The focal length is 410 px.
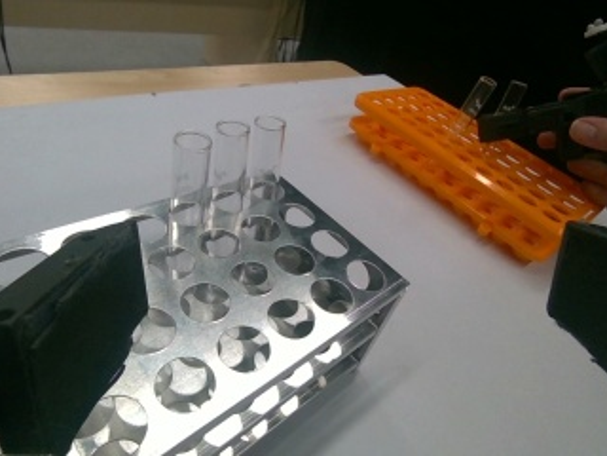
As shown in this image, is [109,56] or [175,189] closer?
[175,189]

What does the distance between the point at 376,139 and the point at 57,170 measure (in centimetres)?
29.2

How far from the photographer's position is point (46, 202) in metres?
0.273

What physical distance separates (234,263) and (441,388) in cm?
15.3

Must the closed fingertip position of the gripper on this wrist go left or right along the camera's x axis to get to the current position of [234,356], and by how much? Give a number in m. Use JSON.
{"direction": "left", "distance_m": 0.035}

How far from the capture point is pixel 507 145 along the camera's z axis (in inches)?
17.25

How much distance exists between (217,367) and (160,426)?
0.080ft

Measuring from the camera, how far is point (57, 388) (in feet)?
0.204

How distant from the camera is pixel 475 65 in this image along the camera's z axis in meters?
1.136

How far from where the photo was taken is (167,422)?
0.393 feet

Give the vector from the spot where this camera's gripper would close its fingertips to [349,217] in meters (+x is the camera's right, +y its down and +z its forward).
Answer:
(0.030, -0.011, 0.238)

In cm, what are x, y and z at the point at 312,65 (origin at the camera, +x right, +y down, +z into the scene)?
(1.4, -26.7, 67.7)

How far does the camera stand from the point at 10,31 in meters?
1.357

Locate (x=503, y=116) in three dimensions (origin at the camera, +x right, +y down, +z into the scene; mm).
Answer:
(186, -103, 380)

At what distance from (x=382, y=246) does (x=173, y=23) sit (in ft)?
5.119

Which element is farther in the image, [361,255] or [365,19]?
[365,19]

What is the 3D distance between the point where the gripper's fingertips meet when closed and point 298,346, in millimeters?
59

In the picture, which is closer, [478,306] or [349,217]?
[478,306]

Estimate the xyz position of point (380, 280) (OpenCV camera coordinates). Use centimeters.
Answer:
(3.6, 2.4, 19.2)

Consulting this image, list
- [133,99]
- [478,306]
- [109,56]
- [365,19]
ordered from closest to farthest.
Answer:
1. [478,306]
2. [133,99]
3. [365,19]
4. [109,56]

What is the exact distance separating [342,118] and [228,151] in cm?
33.7

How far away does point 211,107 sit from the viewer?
433 mm

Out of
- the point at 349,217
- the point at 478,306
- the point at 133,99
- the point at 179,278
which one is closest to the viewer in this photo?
the point at 179,278

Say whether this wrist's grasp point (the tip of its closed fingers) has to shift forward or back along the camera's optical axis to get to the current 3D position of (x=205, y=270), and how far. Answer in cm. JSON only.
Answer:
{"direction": "forward", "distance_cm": 5.4}

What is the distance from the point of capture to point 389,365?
0.805 feet

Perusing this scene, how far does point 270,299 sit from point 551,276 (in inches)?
11.89

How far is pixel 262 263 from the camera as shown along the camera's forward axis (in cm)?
17.6
